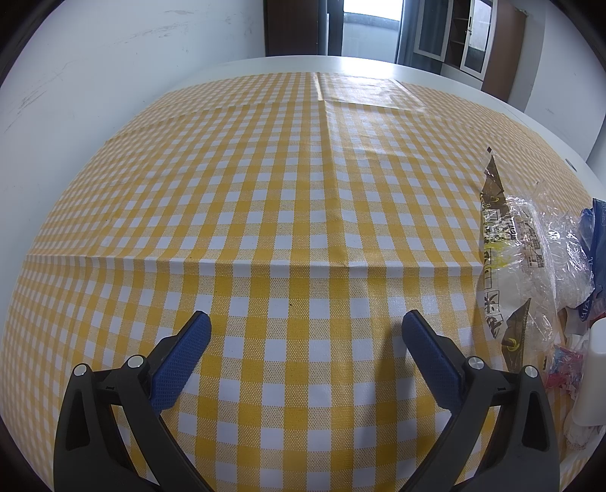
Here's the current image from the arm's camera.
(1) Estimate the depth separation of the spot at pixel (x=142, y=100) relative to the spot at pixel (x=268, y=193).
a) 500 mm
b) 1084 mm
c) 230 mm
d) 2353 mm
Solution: c)
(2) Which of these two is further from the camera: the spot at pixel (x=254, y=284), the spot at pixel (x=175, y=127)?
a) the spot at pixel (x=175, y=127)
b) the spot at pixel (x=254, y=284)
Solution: a)
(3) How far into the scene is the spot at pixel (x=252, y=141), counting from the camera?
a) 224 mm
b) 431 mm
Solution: a)
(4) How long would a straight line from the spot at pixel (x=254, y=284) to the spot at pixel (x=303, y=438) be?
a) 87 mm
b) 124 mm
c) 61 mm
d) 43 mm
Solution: a)
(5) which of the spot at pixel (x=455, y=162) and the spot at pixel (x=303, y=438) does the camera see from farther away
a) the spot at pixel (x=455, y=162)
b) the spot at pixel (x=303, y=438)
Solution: a)
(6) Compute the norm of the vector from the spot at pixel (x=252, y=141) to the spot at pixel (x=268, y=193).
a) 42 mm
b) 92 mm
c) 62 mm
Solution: b)
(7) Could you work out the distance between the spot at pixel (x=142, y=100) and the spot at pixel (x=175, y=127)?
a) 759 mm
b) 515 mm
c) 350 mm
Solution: c)
